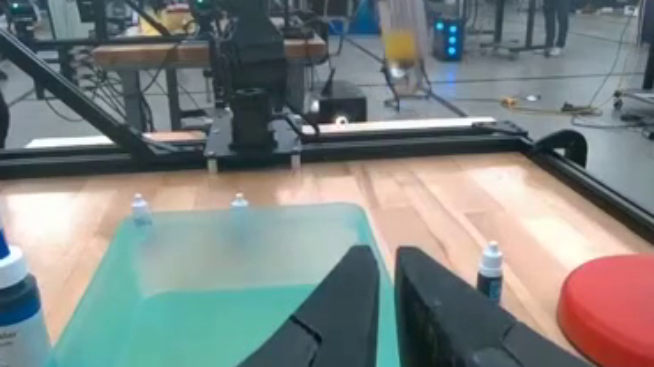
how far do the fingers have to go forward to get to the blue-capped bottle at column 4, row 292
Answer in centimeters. I'd say 14.7 centimeters.
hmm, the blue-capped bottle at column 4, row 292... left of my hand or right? My answer: left.
